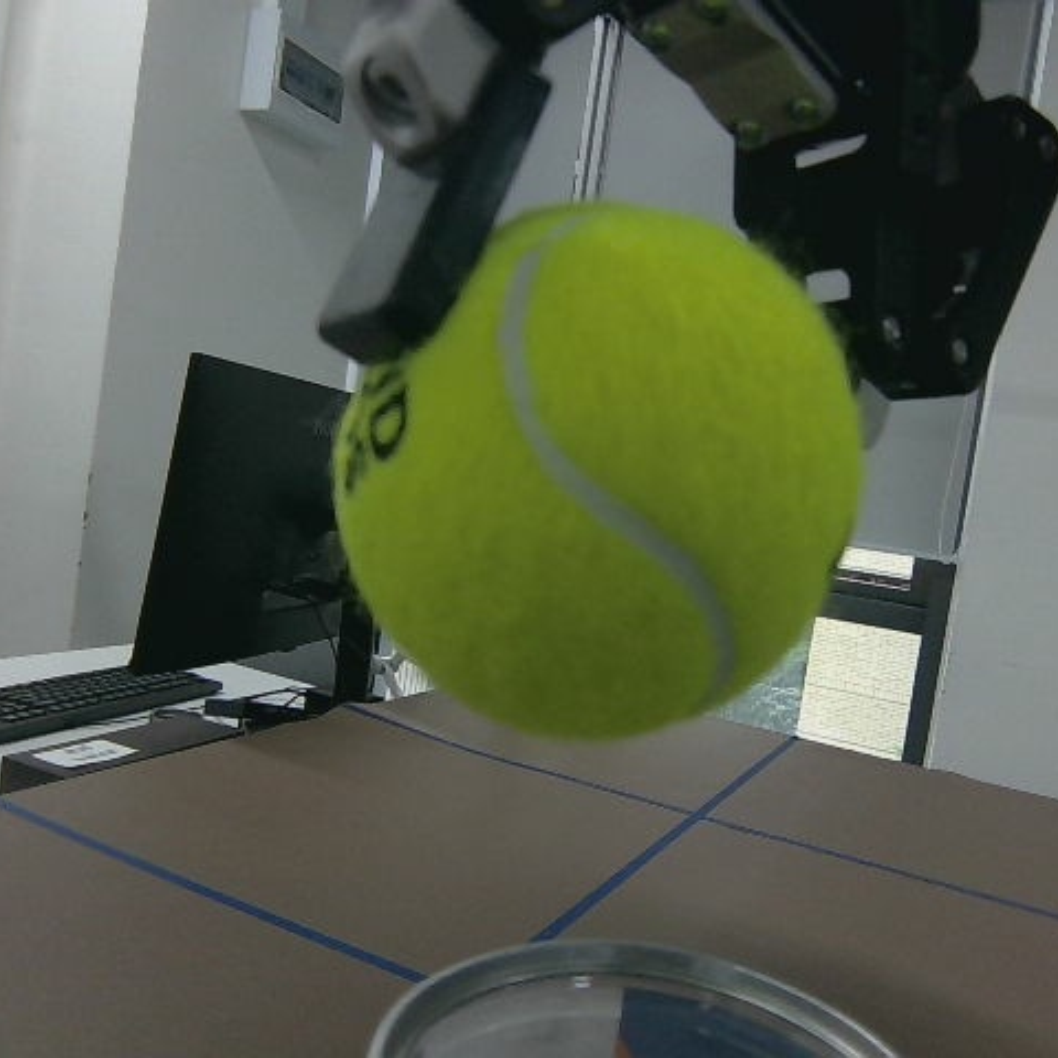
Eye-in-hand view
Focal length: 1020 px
Operator: need width of the yellow tennis ball
Robot: 64 millimetres
